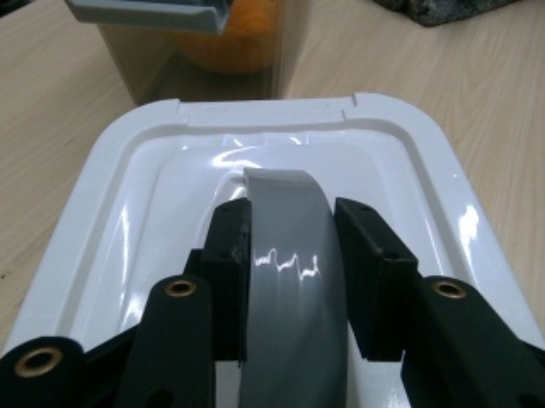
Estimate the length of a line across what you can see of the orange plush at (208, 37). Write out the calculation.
Real size: about 6.7 cm
Edges: (172, 37), (275, 37)
Apparent size = 275 - 172 = 103 px
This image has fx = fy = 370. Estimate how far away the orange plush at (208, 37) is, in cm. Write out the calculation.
Depth = focal length * real size / apparent size = 370 * 6.7 / 103 = 24.1 cm
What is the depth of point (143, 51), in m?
0.26
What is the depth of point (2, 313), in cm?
20.8
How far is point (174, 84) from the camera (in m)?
0.28
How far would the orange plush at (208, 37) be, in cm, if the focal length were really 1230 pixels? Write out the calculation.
Depth = focal length * real size / apparent size = 1230 * 6.7 / 103 = 80.0 cm
